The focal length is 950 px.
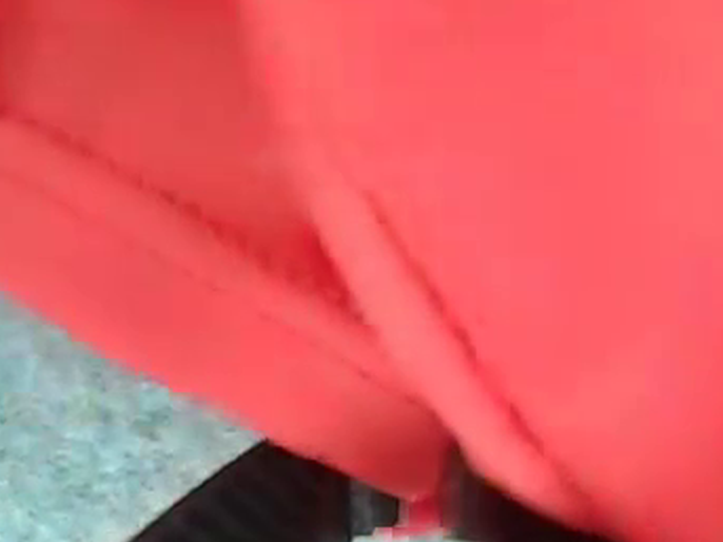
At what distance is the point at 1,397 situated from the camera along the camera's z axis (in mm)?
135

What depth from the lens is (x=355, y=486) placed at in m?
0.119

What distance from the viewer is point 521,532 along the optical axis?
0.104m

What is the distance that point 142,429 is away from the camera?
134 millimetres

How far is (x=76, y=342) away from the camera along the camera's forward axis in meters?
0.127
